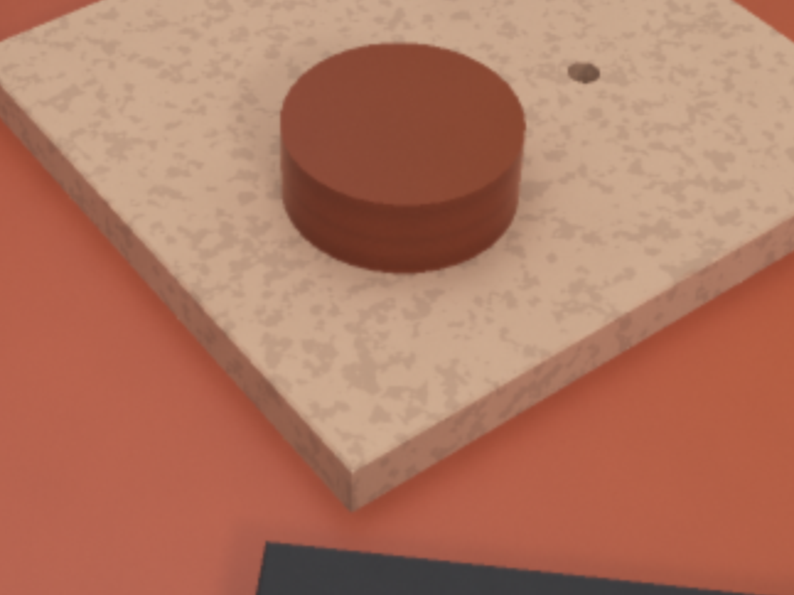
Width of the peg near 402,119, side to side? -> Approx. 3.6 centimetres.
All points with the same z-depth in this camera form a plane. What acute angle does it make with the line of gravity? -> Approx. 47 degrees.
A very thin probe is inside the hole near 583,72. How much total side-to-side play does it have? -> Approx. 0.5 centimetres.
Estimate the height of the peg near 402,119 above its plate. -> Approx. 1.4 centimetres.
